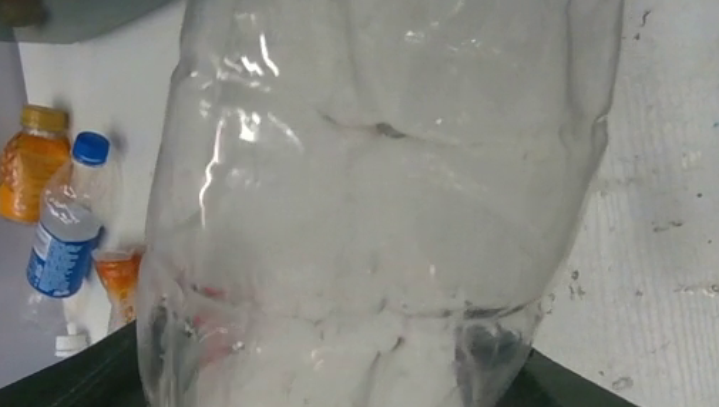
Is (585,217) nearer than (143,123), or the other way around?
(585,217)

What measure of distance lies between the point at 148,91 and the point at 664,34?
0.415 meters

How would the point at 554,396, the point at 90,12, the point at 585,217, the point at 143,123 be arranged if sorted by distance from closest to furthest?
the point at 554,396
the point at 585,217
the point at 90,12
the point at 143,123

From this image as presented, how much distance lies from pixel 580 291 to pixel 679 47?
0.134m

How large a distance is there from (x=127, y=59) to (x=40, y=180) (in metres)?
0.153

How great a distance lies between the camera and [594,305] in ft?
1.122

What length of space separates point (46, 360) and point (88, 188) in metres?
0.212

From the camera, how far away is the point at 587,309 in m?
0.344

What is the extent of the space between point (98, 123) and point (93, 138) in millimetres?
49

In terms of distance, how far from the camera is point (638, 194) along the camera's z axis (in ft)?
1.064

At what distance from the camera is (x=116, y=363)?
102mm

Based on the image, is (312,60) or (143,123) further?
(143,123)

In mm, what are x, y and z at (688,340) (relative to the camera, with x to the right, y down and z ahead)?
(170, 71, 316)

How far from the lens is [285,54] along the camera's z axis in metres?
0.093

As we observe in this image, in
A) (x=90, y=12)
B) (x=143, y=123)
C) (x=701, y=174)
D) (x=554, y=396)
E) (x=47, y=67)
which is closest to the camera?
(x=554, y=396)

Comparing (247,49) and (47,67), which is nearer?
(247,49)

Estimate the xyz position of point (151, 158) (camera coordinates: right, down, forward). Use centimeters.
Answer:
(-18.8, -4.0, 55.8)

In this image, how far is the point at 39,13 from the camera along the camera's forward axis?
48.3cm

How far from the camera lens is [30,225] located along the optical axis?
659 millimetres

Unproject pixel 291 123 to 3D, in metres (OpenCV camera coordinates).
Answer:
(-0.010, -0.012, 0.094)

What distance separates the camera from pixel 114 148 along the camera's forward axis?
1.933 ft

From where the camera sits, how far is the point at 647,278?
12.82 inches

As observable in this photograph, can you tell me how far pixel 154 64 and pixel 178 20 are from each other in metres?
0.048
